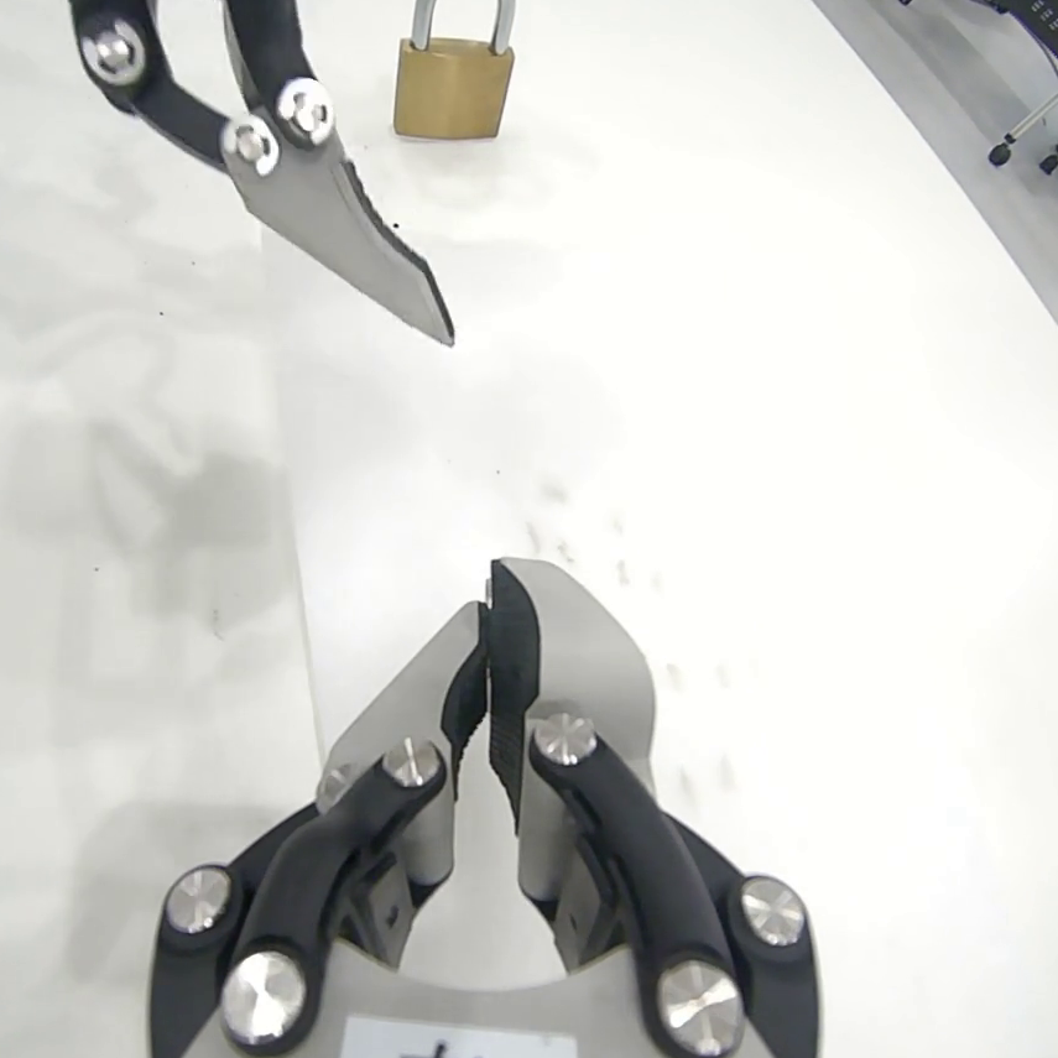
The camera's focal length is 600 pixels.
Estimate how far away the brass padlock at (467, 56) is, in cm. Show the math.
Physical size ≈ 4.5 cm
Edges: (399, 54), (514, 59)
Apparent size = √((514 - 399)² + (59 - 54)²) = 115 px
Distance from the camera = focal length × physical size / apparent size = 600 × 4.5 / 115 = 23.5 cm
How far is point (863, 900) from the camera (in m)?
0.17
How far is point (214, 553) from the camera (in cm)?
16.9
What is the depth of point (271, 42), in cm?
9.8
